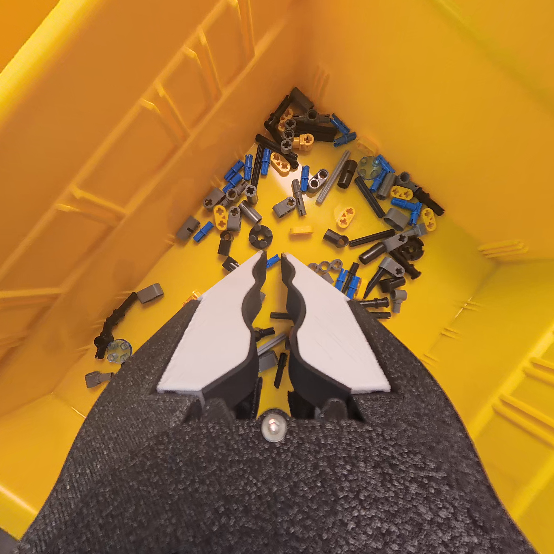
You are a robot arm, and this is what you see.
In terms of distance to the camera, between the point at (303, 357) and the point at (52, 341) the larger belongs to the point at (52, 341).
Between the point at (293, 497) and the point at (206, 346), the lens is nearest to the point at (293, 497).
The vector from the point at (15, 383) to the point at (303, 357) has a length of 15.4 centimetres.
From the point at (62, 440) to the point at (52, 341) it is 6.8 centimetres.
